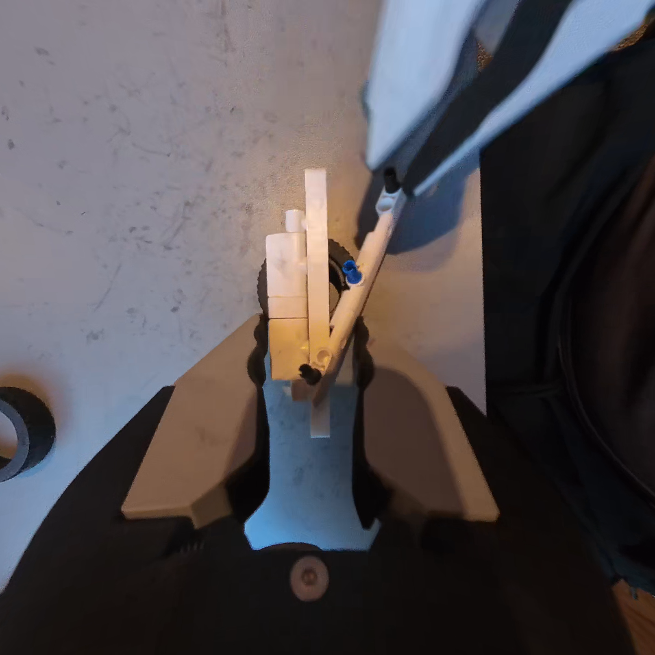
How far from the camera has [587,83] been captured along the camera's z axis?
0.239 meters

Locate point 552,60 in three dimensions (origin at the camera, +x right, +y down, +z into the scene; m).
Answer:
(0.056, -0.066, 0.090)

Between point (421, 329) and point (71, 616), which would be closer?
point (71, 616)

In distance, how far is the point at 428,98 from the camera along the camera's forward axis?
8.8 cm

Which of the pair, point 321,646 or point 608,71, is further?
point 608,71

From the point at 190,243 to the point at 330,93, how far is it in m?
0.092

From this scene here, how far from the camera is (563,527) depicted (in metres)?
0.060

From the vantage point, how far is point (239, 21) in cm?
15.2

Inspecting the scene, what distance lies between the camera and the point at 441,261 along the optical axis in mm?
158

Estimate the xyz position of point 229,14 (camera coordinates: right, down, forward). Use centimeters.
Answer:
(-4.4, -13.6, 15.2)

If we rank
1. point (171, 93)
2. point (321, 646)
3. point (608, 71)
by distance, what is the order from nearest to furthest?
point (321, 646)
point (171, 93)
point (608, 71)

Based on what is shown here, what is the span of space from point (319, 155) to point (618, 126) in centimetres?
21.1

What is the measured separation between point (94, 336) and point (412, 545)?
0.162 m

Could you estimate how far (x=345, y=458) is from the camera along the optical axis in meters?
0.157

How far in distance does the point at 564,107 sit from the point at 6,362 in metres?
0.364

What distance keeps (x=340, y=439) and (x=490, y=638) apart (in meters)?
0.117

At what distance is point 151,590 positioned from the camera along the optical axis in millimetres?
44

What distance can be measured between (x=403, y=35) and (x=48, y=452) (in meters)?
0.211

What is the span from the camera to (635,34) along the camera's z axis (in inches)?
10.31

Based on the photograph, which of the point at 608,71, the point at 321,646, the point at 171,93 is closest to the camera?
the point at 321,646

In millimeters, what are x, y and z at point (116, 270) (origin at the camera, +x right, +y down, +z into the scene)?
(-100, -26, 152)

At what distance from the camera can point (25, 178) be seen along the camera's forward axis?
14.9 centimetres
